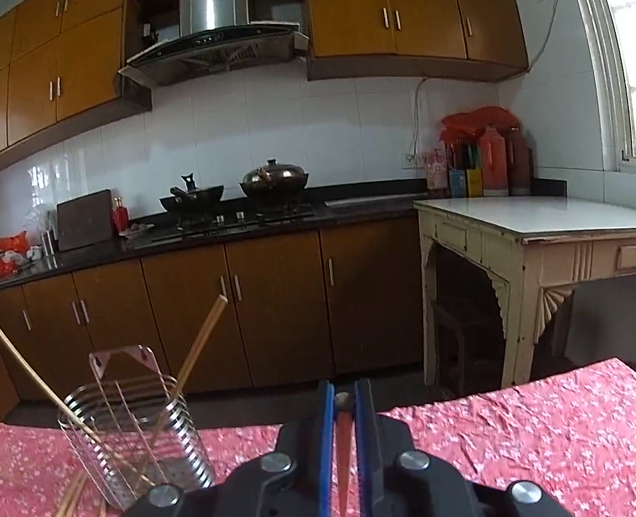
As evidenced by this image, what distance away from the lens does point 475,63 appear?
4.930 feet

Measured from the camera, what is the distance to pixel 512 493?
0.185 ft

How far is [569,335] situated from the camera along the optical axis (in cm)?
146.8

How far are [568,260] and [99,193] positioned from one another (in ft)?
7.040

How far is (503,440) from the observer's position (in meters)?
0.349

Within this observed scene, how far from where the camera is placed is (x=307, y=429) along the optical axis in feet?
0.291

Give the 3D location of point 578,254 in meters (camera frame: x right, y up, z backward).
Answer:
(0.550, 0.024, -0.629)

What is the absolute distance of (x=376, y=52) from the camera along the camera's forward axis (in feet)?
4.701

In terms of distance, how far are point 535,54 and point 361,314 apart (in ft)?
5.184

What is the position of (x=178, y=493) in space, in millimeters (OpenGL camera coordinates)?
(-31, -49, -62)

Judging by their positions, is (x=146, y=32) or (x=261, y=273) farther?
(x=146, y=32)

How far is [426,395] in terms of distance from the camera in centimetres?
138.6

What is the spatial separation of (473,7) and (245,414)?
220.5cm

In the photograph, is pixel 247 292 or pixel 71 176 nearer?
pixel 247 292

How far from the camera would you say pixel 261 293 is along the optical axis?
1.437m

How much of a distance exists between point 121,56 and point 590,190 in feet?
7.223

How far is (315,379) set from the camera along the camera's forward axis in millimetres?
1547

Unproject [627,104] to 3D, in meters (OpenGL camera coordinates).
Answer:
(1.247, 0.701, -0.996)

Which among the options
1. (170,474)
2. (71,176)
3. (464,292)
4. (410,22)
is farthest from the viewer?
(71,176)

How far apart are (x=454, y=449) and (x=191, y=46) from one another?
1.673 metres

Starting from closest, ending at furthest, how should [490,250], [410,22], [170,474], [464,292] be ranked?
[170,474], [490,250], [464,292], [410,22]

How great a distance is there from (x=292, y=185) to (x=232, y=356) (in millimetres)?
779
